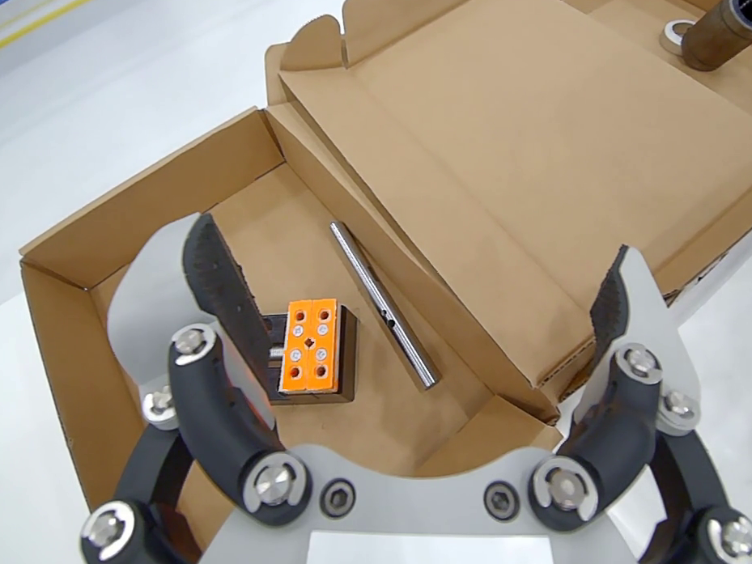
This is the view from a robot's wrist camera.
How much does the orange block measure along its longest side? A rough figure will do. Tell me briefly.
Tip to tip, the orange block measures about 2 in.

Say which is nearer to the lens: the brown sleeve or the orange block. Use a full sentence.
When the brown sleeve and the orange block are compared by distance to the camera, the closer is the orange block.

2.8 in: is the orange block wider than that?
no

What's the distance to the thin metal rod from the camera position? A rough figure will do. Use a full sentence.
The photo places the thin metal rod at a depth of 11 in.

